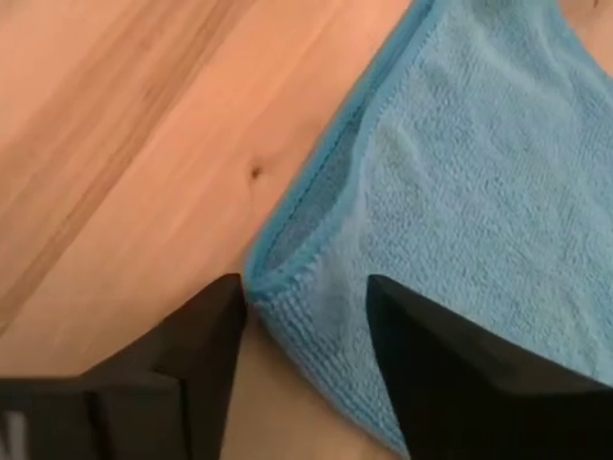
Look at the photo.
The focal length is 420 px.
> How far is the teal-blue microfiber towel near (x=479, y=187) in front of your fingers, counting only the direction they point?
4.3 cm
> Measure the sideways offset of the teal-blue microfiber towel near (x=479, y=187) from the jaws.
6.7 cm to the right
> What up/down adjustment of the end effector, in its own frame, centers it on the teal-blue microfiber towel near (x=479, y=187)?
1.8 cm up
